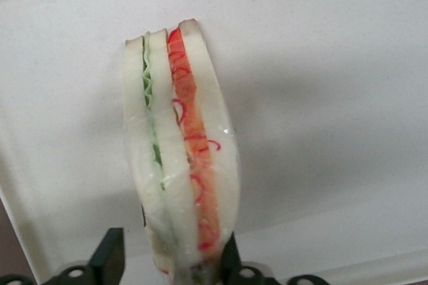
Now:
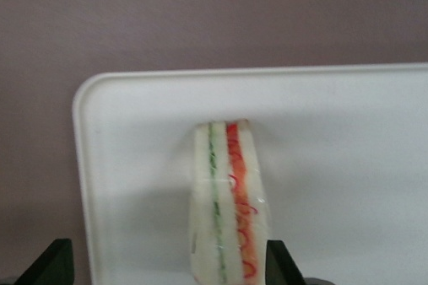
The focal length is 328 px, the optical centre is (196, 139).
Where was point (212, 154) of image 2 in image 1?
[147, 77]
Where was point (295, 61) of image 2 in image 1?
out of view
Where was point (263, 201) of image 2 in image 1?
[227, 129]
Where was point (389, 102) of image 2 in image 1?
out of view
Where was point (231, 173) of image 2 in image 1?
[177, 98]
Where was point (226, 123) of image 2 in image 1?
[166, 31]
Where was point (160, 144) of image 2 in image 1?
[81, 81]
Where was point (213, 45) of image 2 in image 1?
out of view
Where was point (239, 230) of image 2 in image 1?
[195, 180]
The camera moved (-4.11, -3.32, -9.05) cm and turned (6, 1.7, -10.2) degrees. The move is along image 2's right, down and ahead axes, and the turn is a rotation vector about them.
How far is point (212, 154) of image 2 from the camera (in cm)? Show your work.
Match in image 1: (147, 77)
Lens distortion: small
With the camera's turn undone = (147, 77) rotated by (-6, -1.7, 10.2) degrees = (147, 103)
Disparity in x = 147 - 212 = -65 px
Pixels from centre = 147 - 196 = -49 px
Depth = (focal length * move right - pixels from centre * move ahead) / disparity = (328 * (-4.11) - (-49) * (-9.05)) / (-65) = (-1348.08 - 443.45) / (-65) = -1791.53 / (-65) = 27.6 cm
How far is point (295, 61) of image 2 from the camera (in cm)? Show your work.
Match in image 1: out of view, so can't triangulate
Estimated depth ~ 29.0 cm
